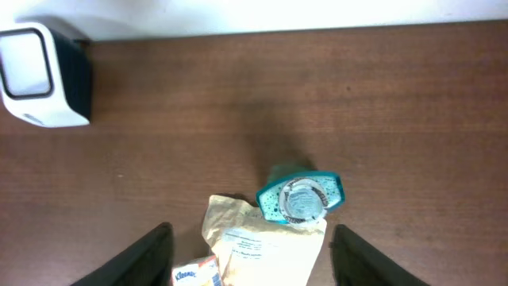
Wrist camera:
For a straight-on approach to the beige pouch, shift the end effector 17 millimetres to the right and 165 millimetres down.
Along the tool axis, the beige pouch sits beyond the tool tip by 144 millimetres.
